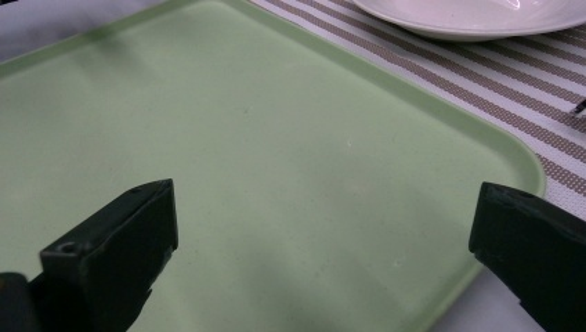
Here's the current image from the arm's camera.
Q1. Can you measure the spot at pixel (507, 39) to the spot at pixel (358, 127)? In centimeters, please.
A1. 16.3 cm

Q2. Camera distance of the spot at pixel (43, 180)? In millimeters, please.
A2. 194 mm

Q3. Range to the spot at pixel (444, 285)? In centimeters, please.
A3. 12.8 cm

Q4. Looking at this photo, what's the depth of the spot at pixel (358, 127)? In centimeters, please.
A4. 19.3 cm

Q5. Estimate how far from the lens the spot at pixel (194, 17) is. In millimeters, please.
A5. 324 mm

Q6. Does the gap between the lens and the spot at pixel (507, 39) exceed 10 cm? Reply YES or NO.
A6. YES

